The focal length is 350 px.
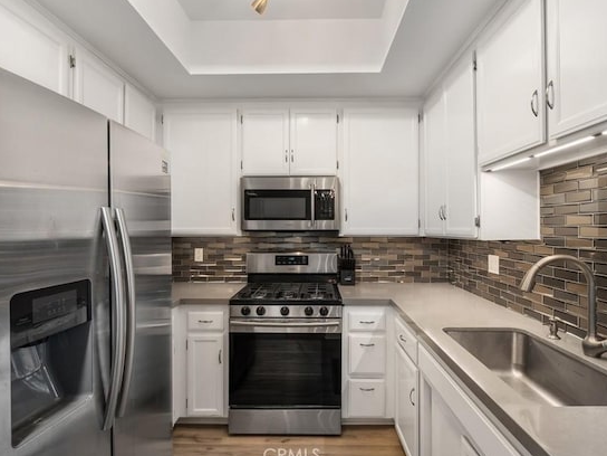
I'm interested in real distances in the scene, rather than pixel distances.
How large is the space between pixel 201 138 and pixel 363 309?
173 cm

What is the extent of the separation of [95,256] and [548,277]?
1.85m

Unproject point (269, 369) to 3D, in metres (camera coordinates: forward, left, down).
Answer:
(2.30, 0.22, 0.91)

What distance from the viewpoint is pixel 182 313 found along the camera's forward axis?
2383 mm

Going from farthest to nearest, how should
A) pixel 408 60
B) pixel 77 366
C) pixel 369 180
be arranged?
pixel 369 180, pixel 408 60, pixel 77 366

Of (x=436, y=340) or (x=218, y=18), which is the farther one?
(x=218, y=18)

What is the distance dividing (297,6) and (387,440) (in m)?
2.80

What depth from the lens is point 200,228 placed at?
2696 mm

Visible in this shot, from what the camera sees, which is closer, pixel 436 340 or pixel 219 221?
pixel 436 340

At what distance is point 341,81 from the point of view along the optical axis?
235cm

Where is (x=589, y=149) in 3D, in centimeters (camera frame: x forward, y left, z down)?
(120, -100, -28)

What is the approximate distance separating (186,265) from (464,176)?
2.22 metres

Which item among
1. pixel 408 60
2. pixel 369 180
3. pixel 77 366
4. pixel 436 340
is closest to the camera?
pixel 77 366

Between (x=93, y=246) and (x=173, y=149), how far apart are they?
180 cm

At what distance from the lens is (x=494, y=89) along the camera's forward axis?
4.98 feet

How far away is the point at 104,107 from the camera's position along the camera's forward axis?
78.6 inches

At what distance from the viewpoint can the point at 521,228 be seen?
66.6 inches

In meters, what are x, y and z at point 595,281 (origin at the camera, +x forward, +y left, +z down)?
(1.25, -1.07, 0.19)

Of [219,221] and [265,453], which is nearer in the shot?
[265,453]

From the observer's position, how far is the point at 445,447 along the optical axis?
1.37 m

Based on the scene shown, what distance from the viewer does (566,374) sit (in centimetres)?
126

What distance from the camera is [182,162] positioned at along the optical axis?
2.71 meters

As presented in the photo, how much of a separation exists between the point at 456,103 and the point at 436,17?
1.64ft
